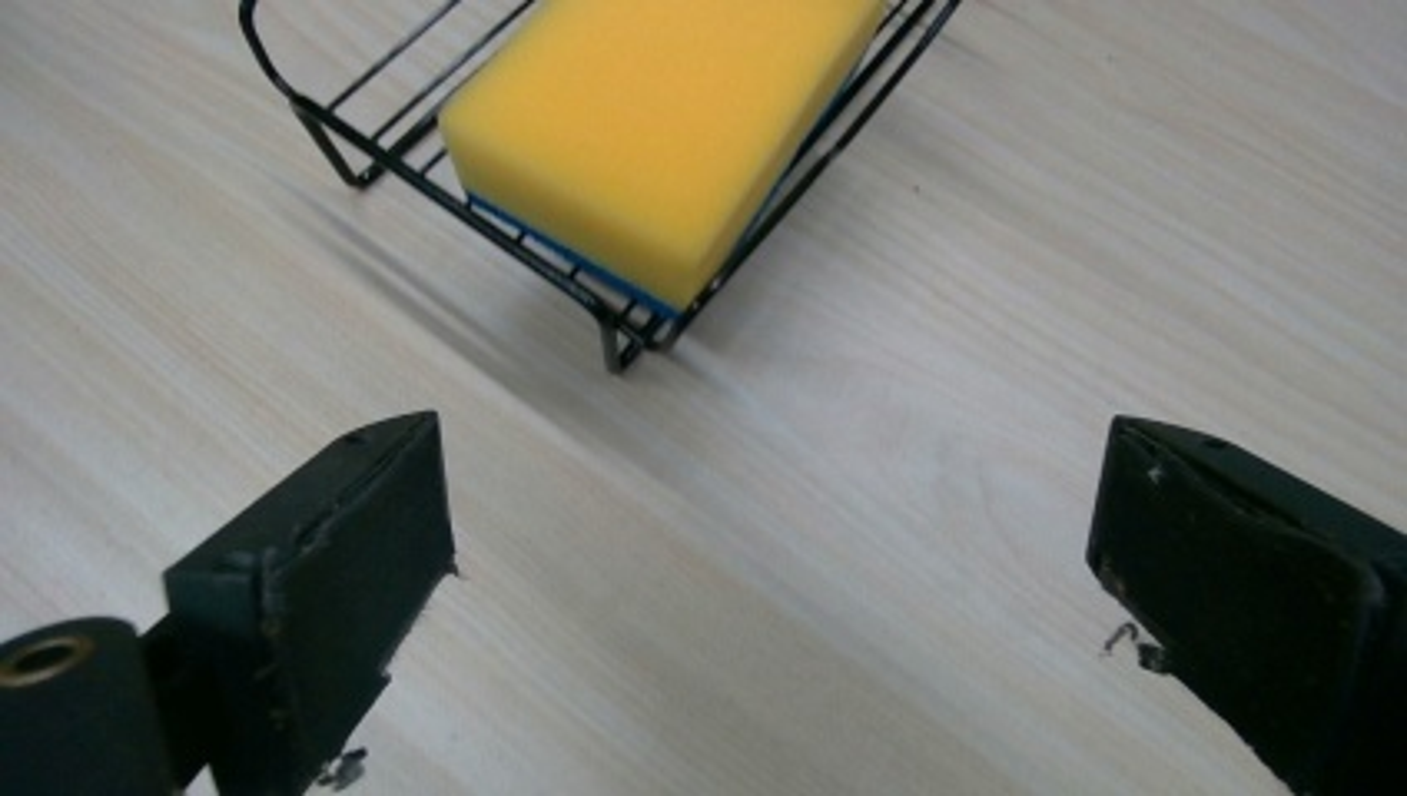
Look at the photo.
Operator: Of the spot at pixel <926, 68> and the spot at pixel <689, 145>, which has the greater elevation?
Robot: spot at pixel <689, 145>
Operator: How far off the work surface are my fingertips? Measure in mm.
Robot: 95
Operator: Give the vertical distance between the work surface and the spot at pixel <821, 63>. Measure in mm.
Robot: 67
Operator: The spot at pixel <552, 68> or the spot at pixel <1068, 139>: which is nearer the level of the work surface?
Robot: spot at pixel <1068, 139>
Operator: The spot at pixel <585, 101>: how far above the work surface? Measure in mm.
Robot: 68
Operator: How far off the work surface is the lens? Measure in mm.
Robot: 202
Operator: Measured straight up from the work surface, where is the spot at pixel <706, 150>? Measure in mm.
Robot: 68
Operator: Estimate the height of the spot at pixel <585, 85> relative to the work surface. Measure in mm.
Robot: 68
